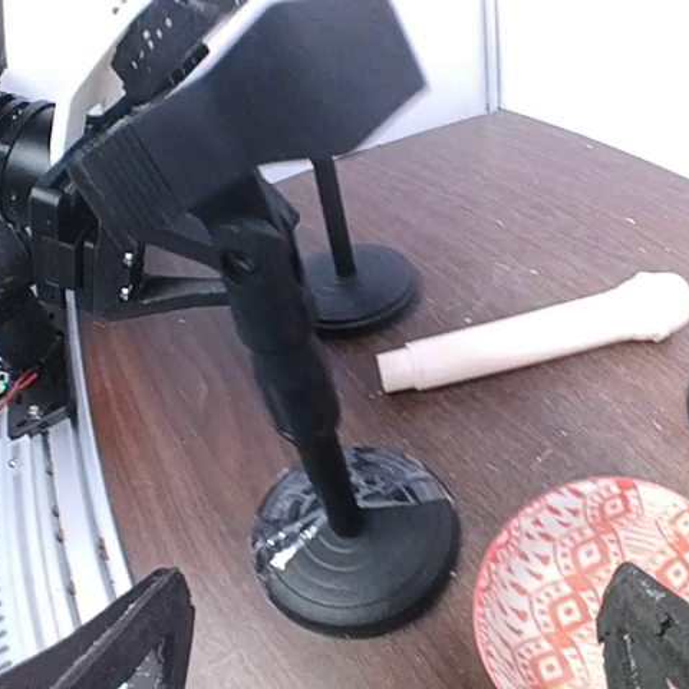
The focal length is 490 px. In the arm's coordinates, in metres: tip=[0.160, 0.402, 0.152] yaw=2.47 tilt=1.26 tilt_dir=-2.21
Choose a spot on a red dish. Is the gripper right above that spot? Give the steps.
Red dish: pixel (550, 563)
Going straight down, the gripper lands at: (427, 688)
Offset right in the picture ≈ 0.062 m
Offset up in the picture ≈ 0.053 m
Picture right, in the arm's axes = (cos(yaw), sin(yaw)) = (cos(2.47), sin(2.47)) = (-0.783, 0.622)
Picture up, in the arm's axes = (-sin(yaw), cos(yaw)) = (-0.622, -0.783)
Move = offset right × picture right + offset up × picture up = 0.062 × (-0.783, 0.622) + 0.053 × (-0.622, -0.783) = (-0.082, -0.003) m
Goal = tip + move = (0.160, 0.402) + (-0.082, -0.003) = (0.078, 0.399) m
Distance to move = √((-0.082)² + (-0.003)²) = 0.082 m
Lined up (within 0.02 m)? 0.082 ≥ 0.02, so no
